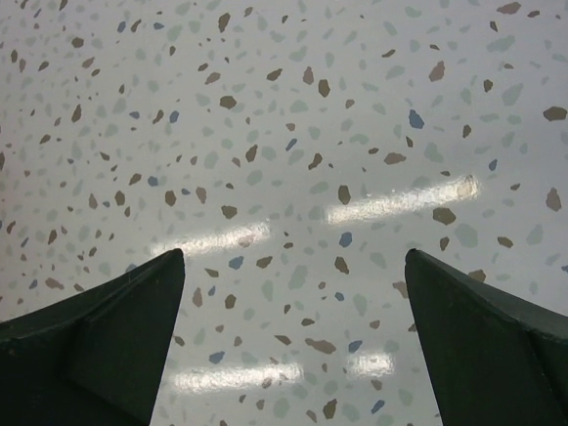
> Tell me the distance between the camera and pixel (137, 102). (Unit: centimeters) Say it as you would aloud.
forty-eight centimetres
> Tell me the distance between the camera and pixel (107, 78). (Unit: centimeters) Say it as you would aloud.
fifty centimetres
> Tell me the distance between the camera and pixel (566, 424). (Unit: centimeters) Say it as you would aloud.
six centimetres
> Tell me the distance between the camera and pixel (477, 324). (Unit: centimeters) Say it as you would aloud.
nine centimetres
> Tell me the distance between the camera and pixel (355, 135). (Unit: centimeters) Say it as you would aloud.
forty centimetres
> Tell me the distance between the camera and pixel (457, 411). (Unit: centimeters) Say it as you would aloud.
ten centimetres
> depth of pixel (556, 79)
(Unit: centimeters) Say it as you would aloud.
thirty-four centimetres
